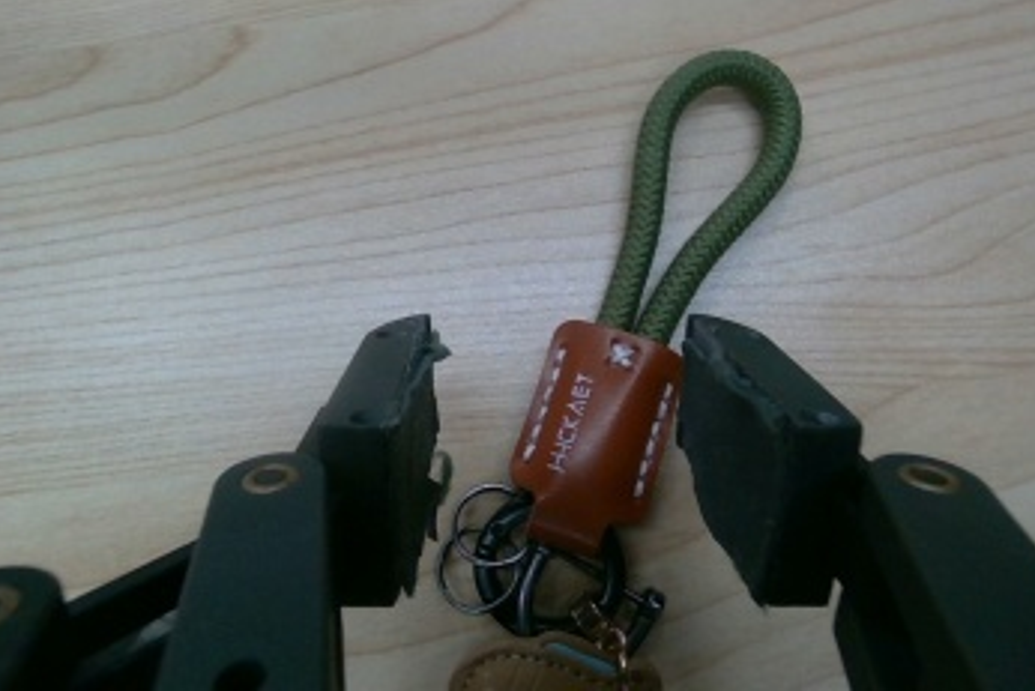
Could you tell me how long the brown leather charm at (602, 408) is in the real world?
3.9 centimetres
I'm curious how wide the brown leather charm at (602, 408) is.
2.4 centimetres
